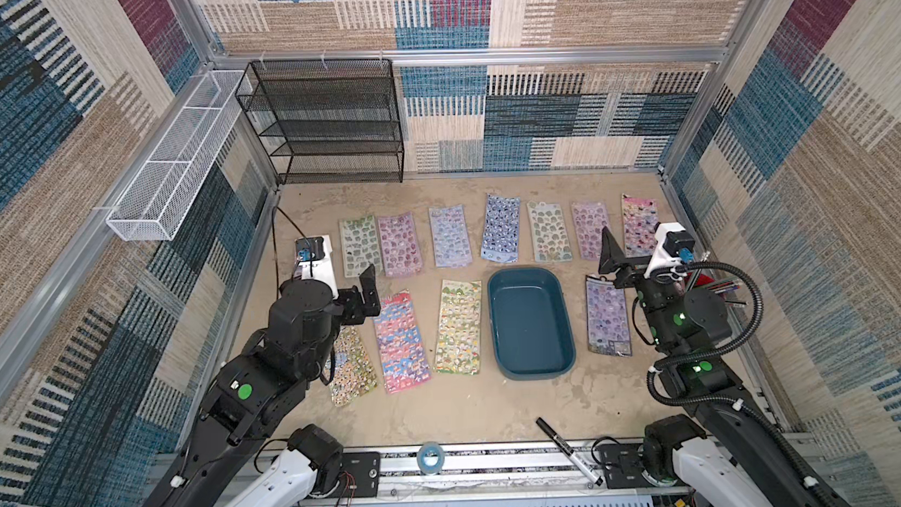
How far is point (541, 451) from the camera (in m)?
0.787
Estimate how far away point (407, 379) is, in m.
0.858
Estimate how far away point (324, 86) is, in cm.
104.6
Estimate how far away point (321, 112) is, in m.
1.101
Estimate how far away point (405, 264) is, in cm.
103.4
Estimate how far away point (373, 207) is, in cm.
116.5
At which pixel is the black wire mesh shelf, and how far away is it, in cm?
(316, 119), 112.0 cm
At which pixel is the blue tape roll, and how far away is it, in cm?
(430, 456), 78.0 cm
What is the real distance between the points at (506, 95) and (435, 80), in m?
0.192
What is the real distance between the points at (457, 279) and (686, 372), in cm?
54.9
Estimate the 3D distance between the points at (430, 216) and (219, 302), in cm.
55.7
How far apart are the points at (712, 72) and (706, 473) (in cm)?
87.1
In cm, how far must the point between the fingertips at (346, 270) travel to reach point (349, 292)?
11.1
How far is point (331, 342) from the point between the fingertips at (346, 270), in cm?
16.5
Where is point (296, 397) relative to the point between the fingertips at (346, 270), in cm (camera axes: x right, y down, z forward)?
-0.1, 11.8, -21.4
